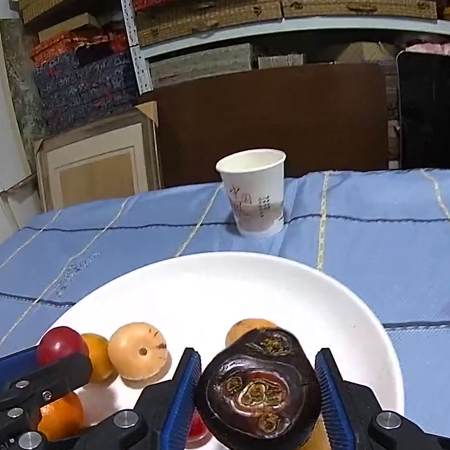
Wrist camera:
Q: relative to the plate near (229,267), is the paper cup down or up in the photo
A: Up.
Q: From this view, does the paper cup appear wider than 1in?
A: Yes.
